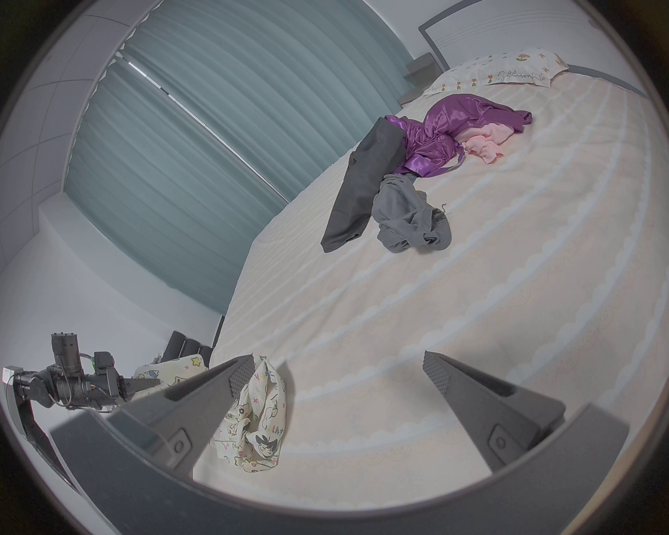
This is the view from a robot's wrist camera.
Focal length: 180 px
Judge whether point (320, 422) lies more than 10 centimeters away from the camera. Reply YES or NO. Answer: YES
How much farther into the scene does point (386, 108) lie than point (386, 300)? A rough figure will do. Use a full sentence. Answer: The distance from the camera to point (386, 108) exceeds that to point (386, 300) by 91 centimeters.
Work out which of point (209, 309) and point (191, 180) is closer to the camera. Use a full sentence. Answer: Comparing how far point (209, 309) and point (191, 180) are from the camera, the nearer is point (191, 180).
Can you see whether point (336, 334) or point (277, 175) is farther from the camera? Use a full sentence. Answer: Between point (336, 334) and point (277, 175), the object deeper in the scene is point (277, 175).
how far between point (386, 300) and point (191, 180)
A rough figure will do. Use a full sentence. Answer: The actual distance between point (386, 300) and point (191, 180) is close to 175 centimeters.
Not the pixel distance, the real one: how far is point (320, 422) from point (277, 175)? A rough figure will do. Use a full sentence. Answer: The vector from point (320, 422) to point (277, 175) has a length of 153 centimeters.
